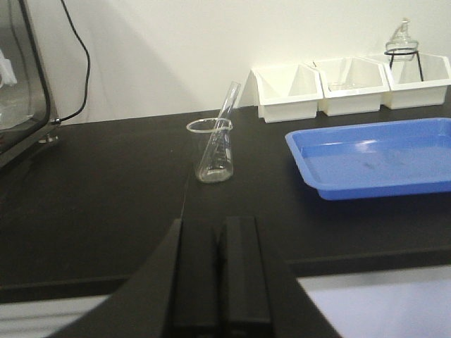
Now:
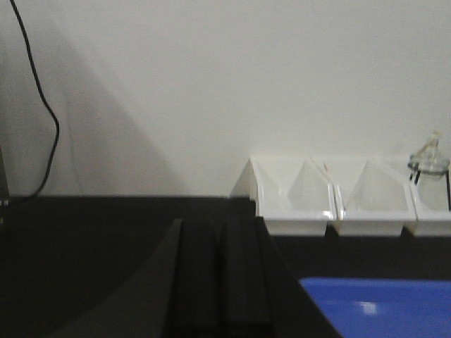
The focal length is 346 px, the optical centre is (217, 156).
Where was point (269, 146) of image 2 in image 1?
[267, 56]
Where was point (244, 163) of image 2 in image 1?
[247, 75]
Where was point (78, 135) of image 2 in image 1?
[106, 65]
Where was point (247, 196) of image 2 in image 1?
[252, 105]
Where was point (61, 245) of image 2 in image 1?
[106, 142]
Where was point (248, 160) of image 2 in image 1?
[250, 72]
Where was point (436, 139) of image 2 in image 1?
[406, 24]
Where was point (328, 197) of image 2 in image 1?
[315, 82]
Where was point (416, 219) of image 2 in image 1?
[390, 90]
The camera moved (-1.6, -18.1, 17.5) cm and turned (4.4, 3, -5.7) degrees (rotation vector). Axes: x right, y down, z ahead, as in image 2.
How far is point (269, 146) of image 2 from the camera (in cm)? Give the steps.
In image 1: (267, 56)
Lens distortion: small
Without the rotation = (267, 56) rotated by (-4.4, -3, 5.7) degrees = (256, 89)
Disparity in y = 89 - 146 = -57 px
Pixels from centre = 89 - 156 = -67 px
Depth = (focal length * move down - pixels from centre * move ahead) / disparity = (346 * (-18.1) - (-67) * 17.5) / (-57) = (-6262.6 - (-1172.5)) / (-57) = -5090.1 / (-57) = 89.3 cm
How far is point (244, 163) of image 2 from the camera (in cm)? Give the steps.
In image 1: (247, 75)
Lens distortion: small
Without the rotation = (247, 75) rotated by (-4.4, -3, 5.7) degrees = (235, 105)
Disparity in y = 105 - 163 = -58 px
Pixels from centre = 105 - 156 = -51 px
Depth = (focal length * move down - pixels from centre * move ahead) / disparity = (346 * (-18.1) - (-51) * 17.5) / (-58) = (-6262.6 - (-892.5)) / (-58) = -5370.1 / (-58) = 92.6 cm
